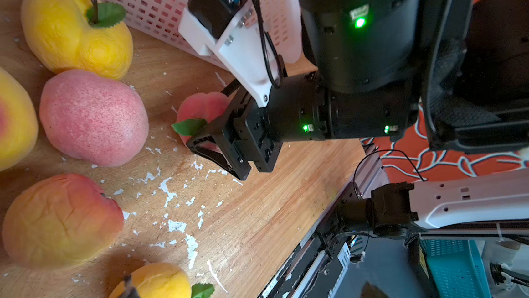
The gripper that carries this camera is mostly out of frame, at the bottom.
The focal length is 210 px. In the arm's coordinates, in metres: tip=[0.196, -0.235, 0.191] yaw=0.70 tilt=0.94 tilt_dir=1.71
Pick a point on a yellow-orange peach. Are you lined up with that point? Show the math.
Yellow-orange peach: pixel (61, 222)
Going straight down, the gripper lands at: (166, 272)
Error right in the image ≈ -0.077 m
Error up in the image ≈ 0.036 m
Image right, in the arm's axes = (cos(yaw), sin(yaw)) = (cos(0.70), sin(0.70)) = (0.765, 0.644)
Image up, in the arm's axes = (-sin(yaw), cos(yaw)) = (-0.644, 0.765)
Move = error right · image right + error up · image up = -0.077 · (0.765, 0.644) + 0.036 · (-0.644, 0.765) = (-0.082, -0.022) m
New position = tip + move = (0.196, -0.235) + (-0.082, -0.022) = (0.114, -0.257) m
Length of the move = √((-0.082)² + (-0.022)²) = 0.085 m
Lined up (within 0.02 m)? 0.085 ≥ 0.02, so no
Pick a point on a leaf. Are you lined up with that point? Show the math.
Leaf: pixel (111, 11)
Going straight down, the gripper lands at: (166, 272)
Error right in the image ≈ -0.073 m
Error up in the image ≈ 0.196 m
Image right, in the arm's axes = (cos(yaw), sin(yaw)) = (cos(0.70), sin(0.70)) = (0.765, 0.644)
Image up, in the arm's axes = (-sin(yaw), cos(yaw)) = (-0.644, 0.765)
Move = error right · image right + error up · image up = -0.073 · (0.765, 0.644) + 0.196 · (-0.644, 0.765) = (-0.182, 0.103) m
New position = tip + move = (0.196, -0.235) + (-0.182, 0.103) = (0.014, -0.132) m
Length of the move = √((-0.182)² + 0.103²) = 0.209 m
Lined up (within 0.02 m)? 0.209 ≥ 0.02, so no
